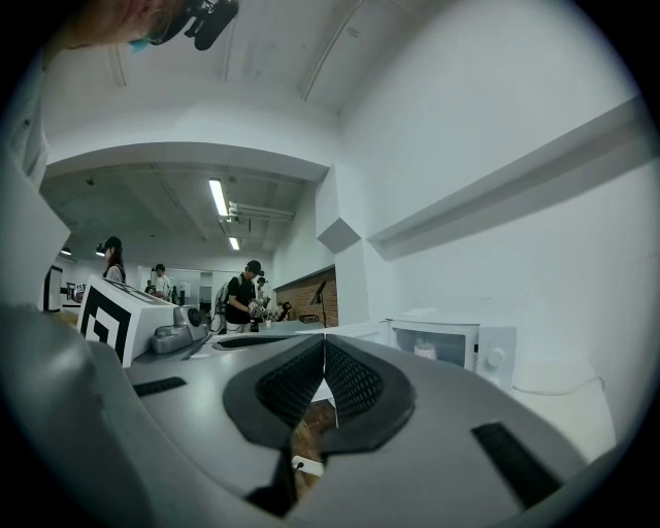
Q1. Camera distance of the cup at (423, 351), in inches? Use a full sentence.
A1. Looking through the camera, the cup at (423, 351) is about 17.8 inches away.

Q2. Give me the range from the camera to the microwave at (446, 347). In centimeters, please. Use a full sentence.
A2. The microwave at (446, 347) has a depth from the camera of 39.1 centimeters.

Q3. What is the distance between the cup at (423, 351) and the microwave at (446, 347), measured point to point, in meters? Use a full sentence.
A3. In the real scene, the cup at (423, 351) and the microwave at (446, 347) are separated by 0.086 meters, point to point.

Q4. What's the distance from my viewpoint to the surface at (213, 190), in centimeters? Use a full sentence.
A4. Measured from the camera, the surface at (213, 190) is 215.9 centimeters away.

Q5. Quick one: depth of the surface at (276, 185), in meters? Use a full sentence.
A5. The camera is separated from the surface at (276, 185) by 2.684 meters.

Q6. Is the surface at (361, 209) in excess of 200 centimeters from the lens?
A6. no

